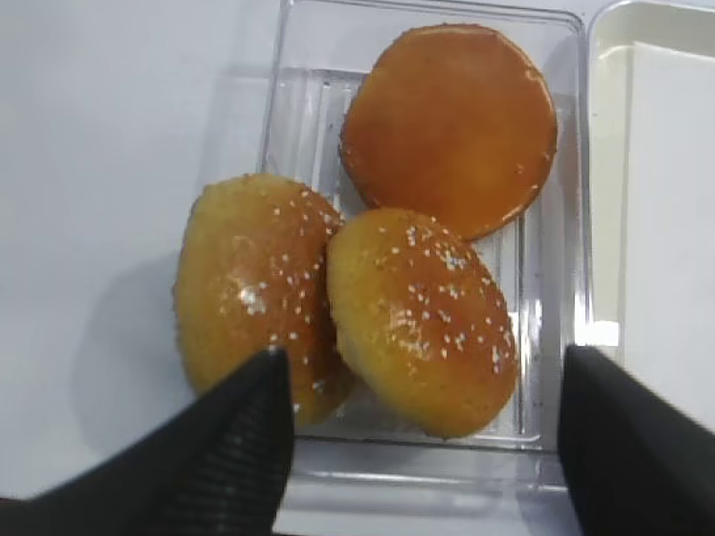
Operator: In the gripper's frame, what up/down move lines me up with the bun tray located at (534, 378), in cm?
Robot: Move the gripper 7.6 cm down.
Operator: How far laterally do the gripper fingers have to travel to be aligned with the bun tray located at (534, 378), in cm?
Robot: 5.0 cm to the right, approximately.
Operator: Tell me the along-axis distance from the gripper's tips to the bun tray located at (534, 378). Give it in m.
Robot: 0.139 m ahead.
